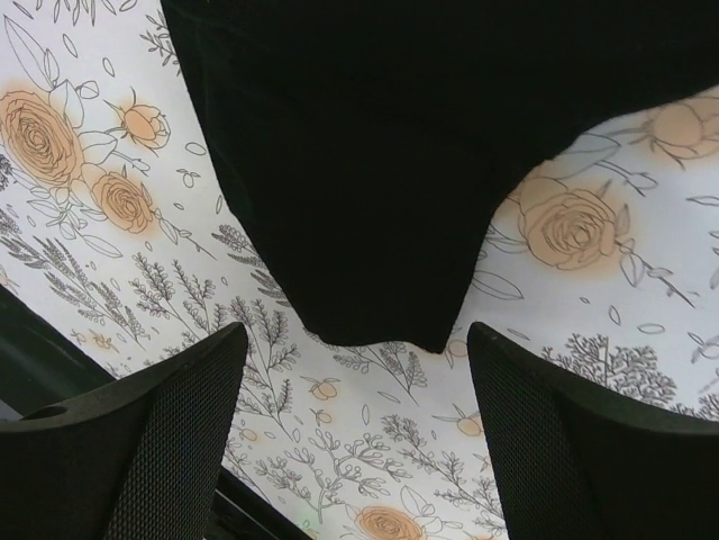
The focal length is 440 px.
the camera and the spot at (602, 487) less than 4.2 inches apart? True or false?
true
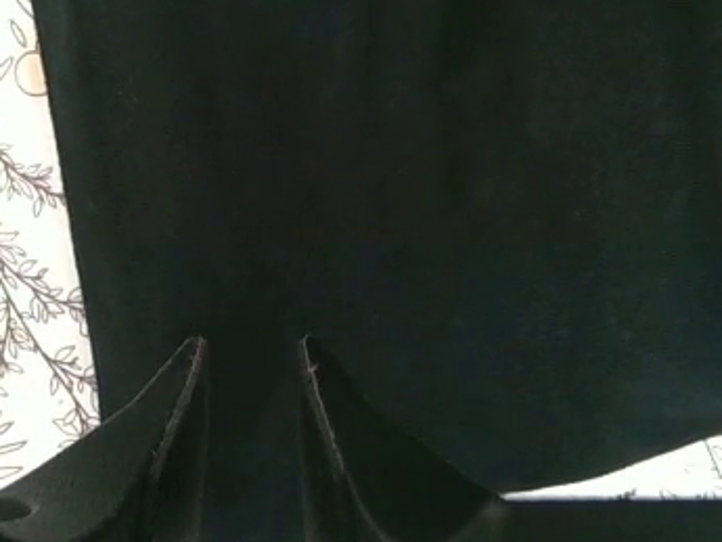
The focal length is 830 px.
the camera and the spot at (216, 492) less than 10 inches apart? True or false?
true
